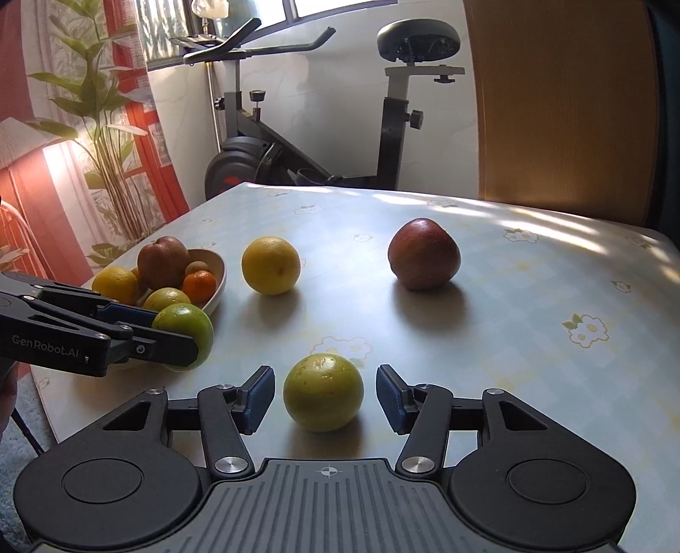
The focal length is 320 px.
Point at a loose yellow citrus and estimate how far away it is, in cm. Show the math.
Pixel: (271, 266)
Opposite edges: (241, 266), (300, 266)
Span in the image = 300 - 241 = 59 px
Physical span ~ 5.5 cm
Distance = focal length * physical span / span in the image = 320 * 5.5 / 59 = 29.8 cm
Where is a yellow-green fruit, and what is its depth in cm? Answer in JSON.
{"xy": [323, 391], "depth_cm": 16.1}
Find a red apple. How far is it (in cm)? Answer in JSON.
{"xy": [424, 254], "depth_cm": 24.0}
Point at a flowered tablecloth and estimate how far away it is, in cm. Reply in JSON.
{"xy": [531, 340], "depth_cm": 20.2}
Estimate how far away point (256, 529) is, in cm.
3.9
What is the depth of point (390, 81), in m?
0.66
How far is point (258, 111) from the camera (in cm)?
91.2
